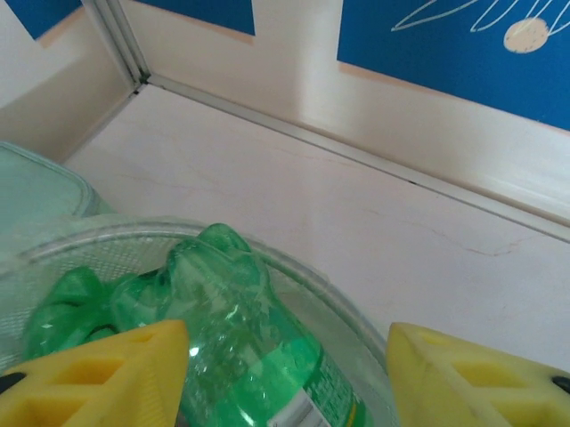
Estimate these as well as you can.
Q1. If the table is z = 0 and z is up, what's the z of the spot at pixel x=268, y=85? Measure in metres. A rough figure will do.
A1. Measured up from the table, the spot at pixel x=268, y=85 is at 0.05 meters.

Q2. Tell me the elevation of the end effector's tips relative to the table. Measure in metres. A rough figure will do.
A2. The tool tip's height over the table is 0.33 meters.

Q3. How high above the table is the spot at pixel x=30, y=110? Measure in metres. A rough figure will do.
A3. Measured up from the table, the spot at pixel x=30, y=110 is at 0.06 meters.

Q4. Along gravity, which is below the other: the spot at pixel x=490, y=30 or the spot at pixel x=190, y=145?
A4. Of the spot at pixel x=490, y=30 and the spot at pixel x=190, y=145, the spot at pixel x=190, y=145 is lower.

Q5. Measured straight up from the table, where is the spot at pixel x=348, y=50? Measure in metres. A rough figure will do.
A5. Relative to the table, the height of the spot at pixel x=348, y=50 is 0.15 meters.

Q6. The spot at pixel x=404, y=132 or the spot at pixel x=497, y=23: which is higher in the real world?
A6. Of the spot at pixel x=404, y=132 and the spot at pixel x=497, y=23, the spot at pixel x=497, y=23 is higher.

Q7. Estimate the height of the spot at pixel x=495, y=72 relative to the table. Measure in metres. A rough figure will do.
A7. Relative to the table, the height of the spot at pixel x=495, y=72 is 0.18 meters.

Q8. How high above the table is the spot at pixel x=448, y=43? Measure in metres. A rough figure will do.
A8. The spot at pixel x=448, y=43 is 0.19 meters above the table.

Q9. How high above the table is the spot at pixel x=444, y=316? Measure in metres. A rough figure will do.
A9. Relative to the table, the height of the spot at pixel x=444, y=316 is 0.00 meters.

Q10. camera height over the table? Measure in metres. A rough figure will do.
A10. The camera is 0.43 meters above the table.

